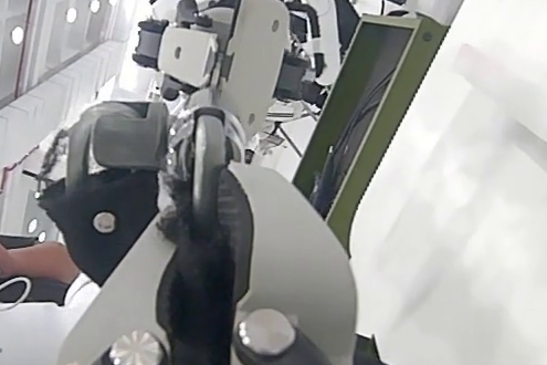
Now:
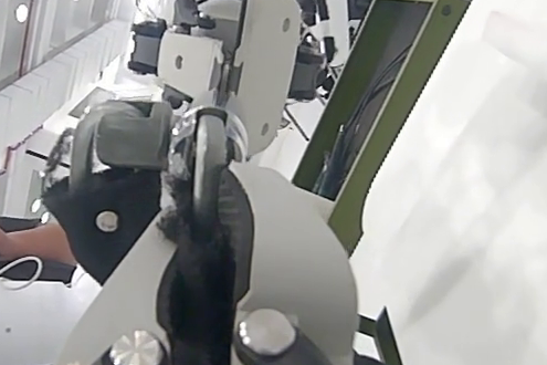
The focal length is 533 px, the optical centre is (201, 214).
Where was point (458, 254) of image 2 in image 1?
[438, 278]
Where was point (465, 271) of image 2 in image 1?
[445, 294]
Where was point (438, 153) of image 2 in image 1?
[419, 177]
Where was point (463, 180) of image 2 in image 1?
[443, 205]
